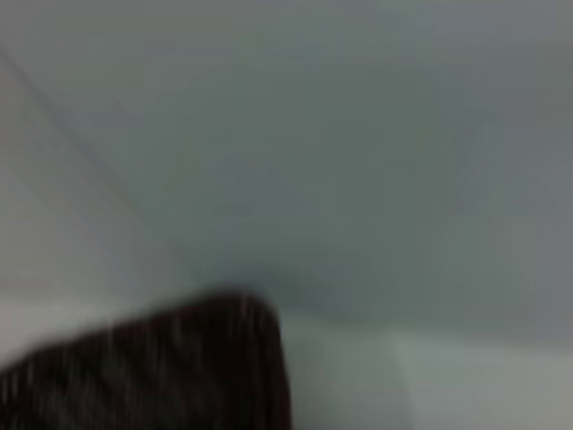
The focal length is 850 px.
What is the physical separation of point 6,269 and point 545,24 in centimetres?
48.7

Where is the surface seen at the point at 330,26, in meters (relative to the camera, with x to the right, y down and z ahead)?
(0.016, -0.068, 0.303)

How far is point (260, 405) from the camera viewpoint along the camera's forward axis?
399 mm

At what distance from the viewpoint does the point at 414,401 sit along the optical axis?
1.569 feet

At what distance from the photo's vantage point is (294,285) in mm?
498

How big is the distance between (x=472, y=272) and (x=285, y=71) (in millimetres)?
150

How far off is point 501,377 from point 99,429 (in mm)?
230

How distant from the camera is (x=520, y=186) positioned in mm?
346

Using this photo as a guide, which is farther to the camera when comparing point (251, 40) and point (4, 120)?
point (4, 120)

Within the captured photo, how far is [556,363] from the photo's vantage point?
45.6cm

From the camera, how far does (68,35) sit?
364mm

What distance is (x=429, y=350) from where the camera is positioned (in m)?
0.493

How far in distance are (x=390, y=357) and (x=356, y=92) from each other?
22.0cm

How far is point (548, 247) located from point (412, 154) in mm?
80

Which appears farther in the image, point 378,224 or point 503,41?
point 378,224

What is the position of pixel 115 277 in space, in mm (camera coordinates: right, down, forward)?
(-116, 42, 588)

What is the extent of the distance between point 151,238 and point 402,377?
0.168 metres

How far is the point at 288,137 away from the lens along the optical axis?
37.3cm

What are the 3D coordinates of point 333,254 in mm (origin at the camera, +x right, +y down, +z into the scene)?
(25, 21, 451)

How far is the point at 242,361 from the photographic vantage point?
1.501 ft
